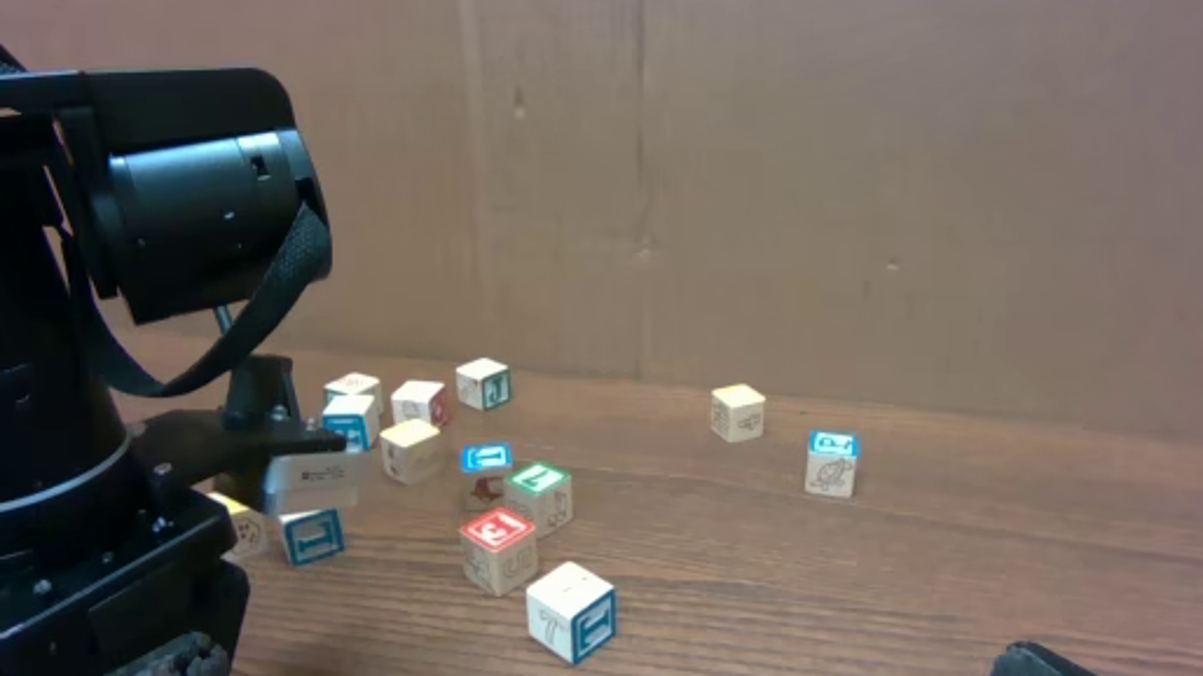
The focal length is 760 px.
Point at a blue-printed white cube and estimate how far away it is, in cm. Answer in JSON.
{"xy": [572, 599], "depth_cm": 35.1}
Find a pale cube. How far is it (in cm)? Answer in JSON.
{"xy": [541, 485], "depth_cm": 44.2}
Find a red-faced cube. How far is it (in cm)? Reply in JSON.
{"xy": [499, 539], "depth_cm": 39.5}
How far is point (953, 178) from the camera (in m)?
0.530
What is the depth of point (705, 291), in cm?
61.4
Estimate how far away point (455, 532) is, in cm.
45.1
